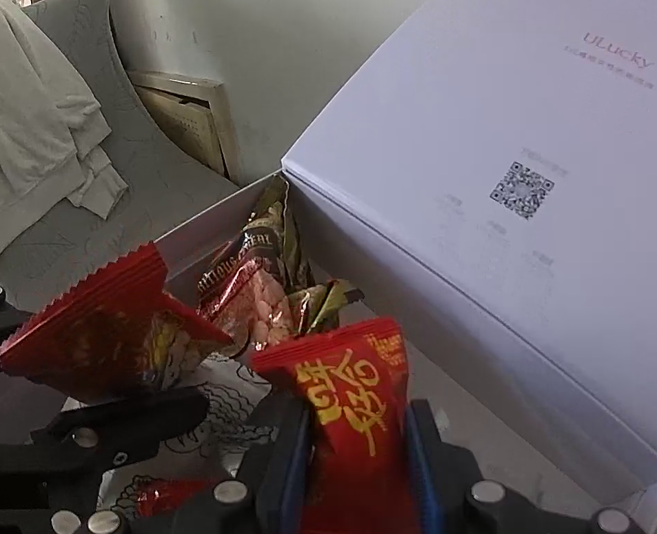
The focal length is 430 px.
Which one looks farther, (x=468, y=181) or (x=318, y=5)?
(x=318, y=5)

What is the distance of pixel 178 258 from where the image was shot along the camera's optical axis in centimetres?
19.4

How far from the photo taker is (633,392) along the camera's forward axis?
0.350ft

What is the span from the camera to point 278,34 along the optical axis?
0.519 metres

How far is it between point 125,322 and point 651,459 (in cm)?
17.0

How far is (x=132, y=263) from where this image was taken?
0.342 feet

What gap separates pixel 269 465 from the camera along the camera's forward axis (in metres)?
0.086

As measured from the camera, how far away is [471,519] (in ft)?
0.221

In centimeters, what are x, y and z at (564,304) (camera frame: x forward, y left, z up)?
(12.7, -8.0, -1.2)

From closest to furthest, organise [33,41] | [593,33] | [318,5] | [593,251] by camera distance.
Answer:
[593,251] → [593,33] → [318,5] → [33,41]

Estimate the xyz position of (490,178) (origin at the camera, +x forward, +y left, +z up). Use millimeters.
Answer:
(153, -62, 35)

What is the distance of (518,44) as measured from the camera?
16.4cm

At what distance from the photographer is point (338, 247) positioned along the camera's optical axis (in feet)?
0.674

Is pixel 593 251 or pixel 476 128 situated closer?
pixel 593 251

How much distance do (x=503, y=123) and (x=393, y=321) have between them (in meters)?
0.093

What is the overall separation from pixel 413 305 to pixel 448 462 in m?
0.098

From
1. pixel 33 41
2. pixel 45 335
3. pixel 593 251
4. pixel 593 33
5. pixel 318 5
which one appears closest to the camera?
pixel 45 335

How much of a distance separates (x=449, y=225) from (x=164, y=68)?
83.2 cm

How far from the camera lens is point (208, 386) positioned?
0.479 ft

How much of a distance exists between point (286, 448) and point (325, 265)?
143 mm

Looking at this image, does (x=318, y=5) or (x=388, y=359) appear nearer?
(x=388, y=359)

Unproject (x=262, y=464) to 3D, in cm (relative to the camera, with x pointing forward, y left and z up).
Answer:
(8.6, 1.5, -4.3)

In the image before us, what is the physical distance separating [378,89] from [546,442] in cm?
17.8
